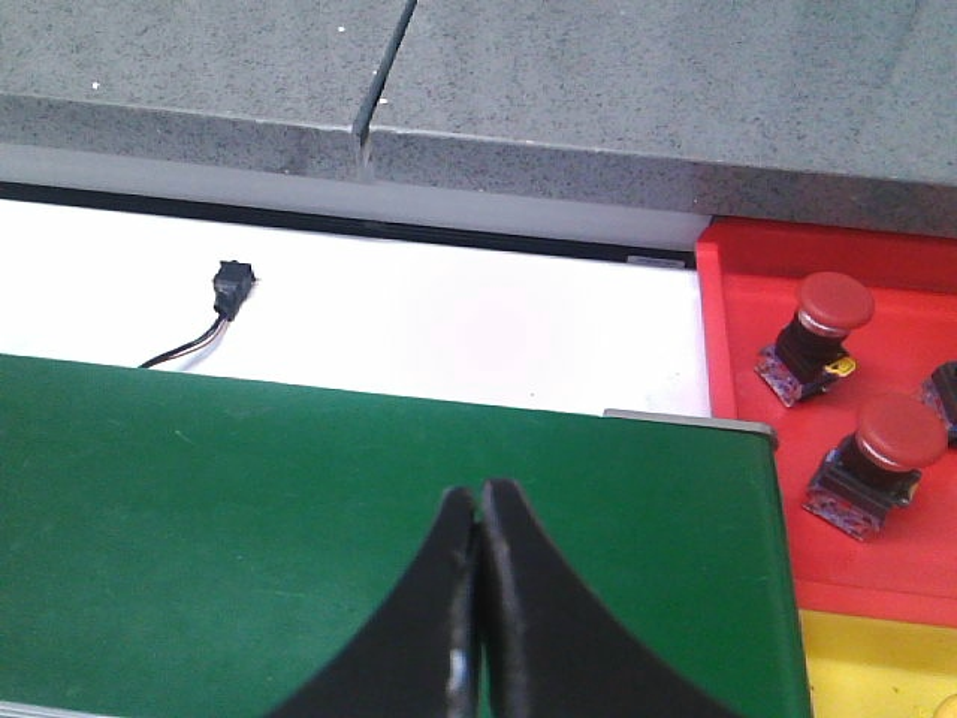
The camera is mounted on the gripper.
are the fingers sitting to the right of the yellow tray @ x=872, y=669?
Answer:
No.
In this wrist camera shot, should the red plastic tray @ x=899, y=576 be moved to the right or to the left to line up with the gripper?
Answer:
left
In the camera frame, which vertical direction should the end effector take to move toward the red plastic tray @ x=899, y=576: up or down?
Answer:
down
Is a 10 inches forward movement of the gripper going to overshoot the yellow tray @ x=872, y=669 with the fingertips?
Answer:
Yes.
